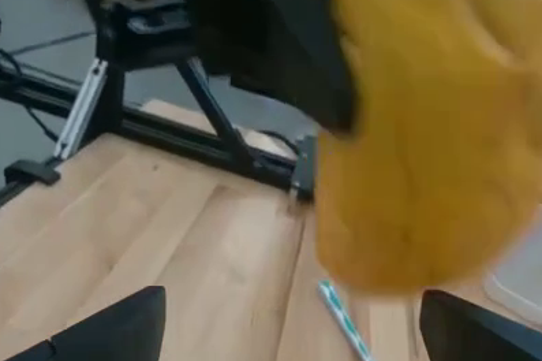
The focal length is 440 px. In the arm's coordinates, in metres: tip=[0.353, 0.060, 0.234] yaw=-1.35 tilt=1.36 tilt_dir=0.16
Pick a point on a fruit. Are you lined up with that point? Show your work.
Fruit: pixel (455, 131)
Where the gripper would land, going straight down: (302, 303)
Error right in the image ≈ 0.015 m
Error up in the image ≈ 0.000 m
Image right, in the arm's axes = (cos(yaw), sin(yaw)) = (cos(-1.35), sin(-1.35)) = (0.219, -0.976)
Image up, in the arm's axes = (-sin(yaw), cos(yaw)) = (0.976, 0.219)
Move = error right · image right + error up · image up = 0.015 · (0.219, -0.976) + 0.000 · (0.976, 0.219) = (0.003, -0.015) m
Goal = tip + move = (0.353, 0.060) + (0.003, -0.015) = (0.356, 0.045) m
Distance to move = √(0.003² + (-0.015)²) = 0.015 m
Lined up (within 0.02 m)? 0.015 < 0.02, so yes
